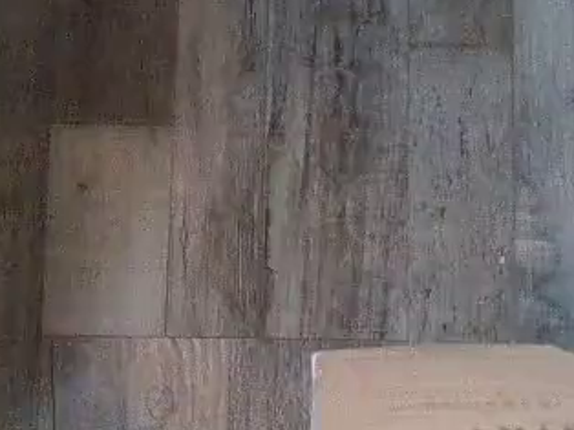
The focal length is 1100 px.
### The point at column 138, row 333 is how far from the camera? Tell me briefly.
Depth: 554 mm.

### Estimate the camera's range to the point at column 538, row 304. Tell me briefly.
Close to 550 mm.

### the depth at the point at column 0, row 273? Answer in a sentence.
The depth is 560 mm.

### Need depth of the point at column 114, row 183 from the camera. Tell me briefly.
Looks like 563 mm.

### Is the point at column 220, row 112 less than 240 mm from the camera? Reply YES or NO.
NO

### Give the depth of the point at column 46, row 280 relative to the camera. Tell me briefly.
Around 559 mm.

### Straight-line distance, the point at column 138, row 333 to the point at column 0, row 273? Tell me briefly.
Approximately 76 mm.

